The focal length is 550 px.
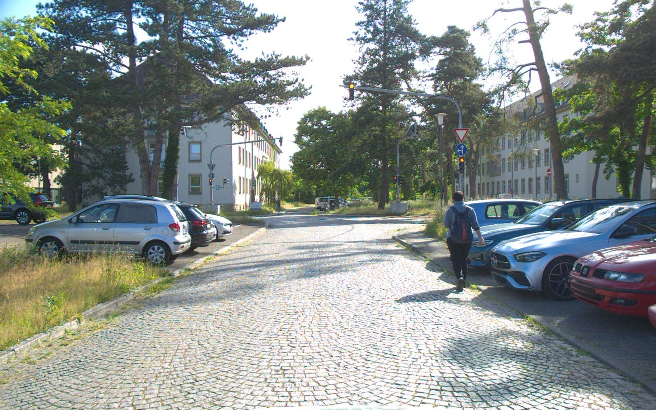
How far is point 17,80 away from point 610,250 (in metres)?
14.5

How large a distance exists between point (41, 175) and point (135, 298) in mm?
49419

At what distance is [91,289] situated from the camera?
873cm

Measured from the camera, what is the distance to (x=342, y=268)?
12309mm

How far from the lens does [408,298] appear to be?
8516 millimetres

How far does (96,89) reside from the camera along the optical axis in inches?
1189

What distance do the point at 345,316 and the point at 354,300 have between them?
40.8 inches

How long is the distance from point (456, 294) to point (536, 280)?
1285 mm

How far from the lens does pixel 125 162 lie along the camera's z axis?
61613mm

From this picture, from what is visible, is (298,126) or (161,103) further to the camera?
(298,126)

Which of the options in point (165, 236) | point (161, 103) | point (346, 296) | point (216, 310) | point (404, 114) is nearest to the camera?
point (216, 310)

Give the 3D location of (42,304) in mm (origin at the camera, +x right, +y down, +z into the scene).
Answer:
(-3986, 1339, 7548)

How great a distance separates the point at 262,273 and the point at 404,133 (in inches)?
1620

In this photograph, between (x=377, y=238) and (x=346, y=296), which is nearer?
(x=346, y=296)

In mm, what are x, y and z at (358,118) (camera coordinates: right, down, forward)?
(2492, -7904, 55178)

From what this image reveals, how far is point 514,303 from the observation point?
8477mm

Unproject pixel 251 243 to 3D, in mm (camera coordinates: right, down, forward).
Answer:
(-3063, 1478, 20680)

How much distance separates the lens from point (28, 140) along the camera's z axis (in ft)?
39.4

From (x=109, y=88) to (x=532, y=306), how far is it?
92.5 ft

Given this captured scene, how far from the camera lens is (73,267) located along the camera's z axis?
1116 centimetres

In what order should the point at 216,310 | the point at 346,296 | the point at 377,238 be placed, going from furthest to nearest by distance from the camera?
the point at 377,238 → the point at 346,296 → the point at 216,310

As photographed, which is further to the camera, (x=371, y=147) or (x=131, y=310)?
(x=371, y=147)

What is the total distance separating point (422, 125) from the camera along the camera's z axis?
49.6m
